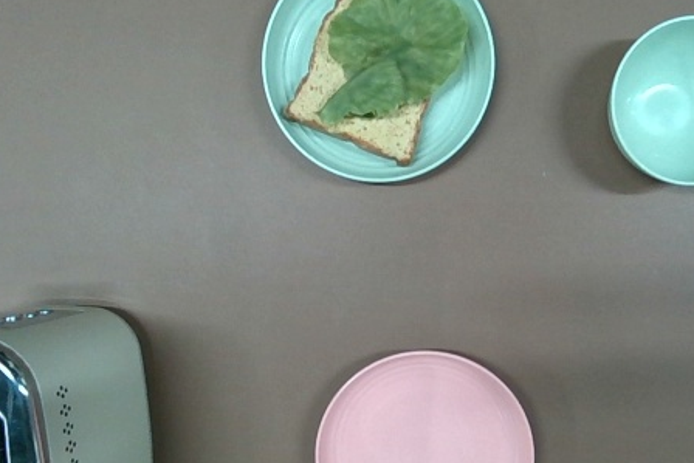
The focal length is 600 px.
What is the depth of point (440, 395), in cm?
56.1
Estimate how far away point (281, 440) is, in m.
0.569
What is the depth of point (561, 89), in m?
0.534
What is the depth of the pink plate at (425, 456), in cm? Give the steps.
Actual size ~ 20.2 cm
Edges: (315, 456), (533, 456)
Size in pixels = 533 - 315 = 218 px
Distance = focal length * actual size / size in pixels = 600 * 20.2 / 218 = 55.6 cm
